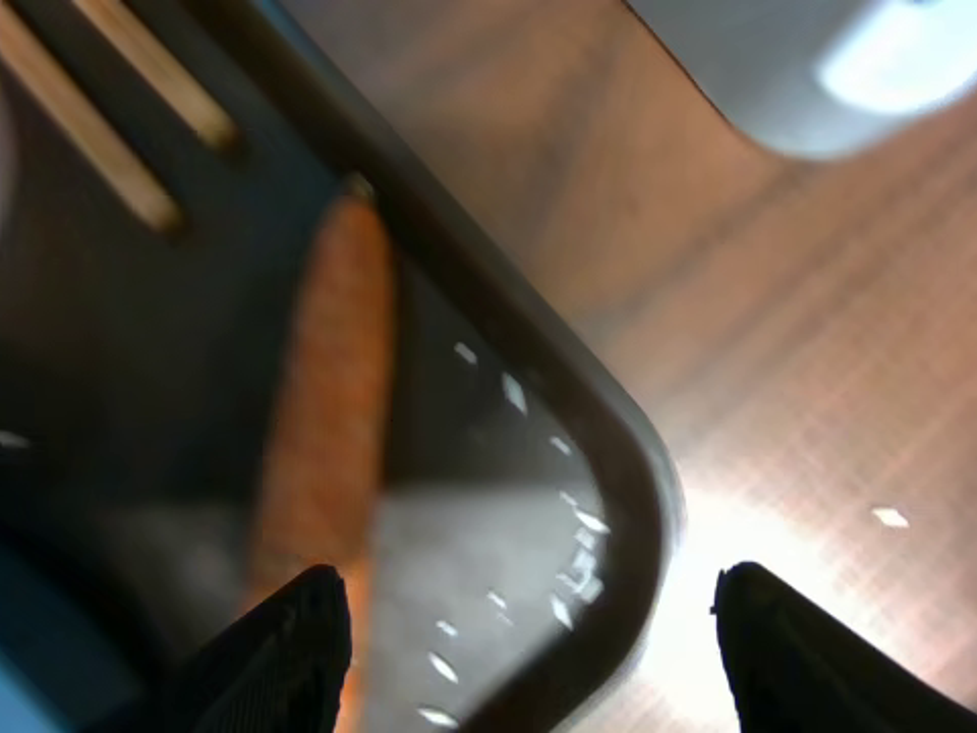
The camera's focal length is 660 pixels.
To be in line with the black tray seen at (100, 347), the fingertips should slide 0.093m left.
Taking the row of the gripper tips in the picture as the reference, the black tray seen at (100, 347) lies above it.
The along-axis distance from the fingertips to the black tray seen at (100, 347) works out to 0.061m.
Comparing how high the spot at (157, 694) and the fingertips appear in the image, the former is lower.
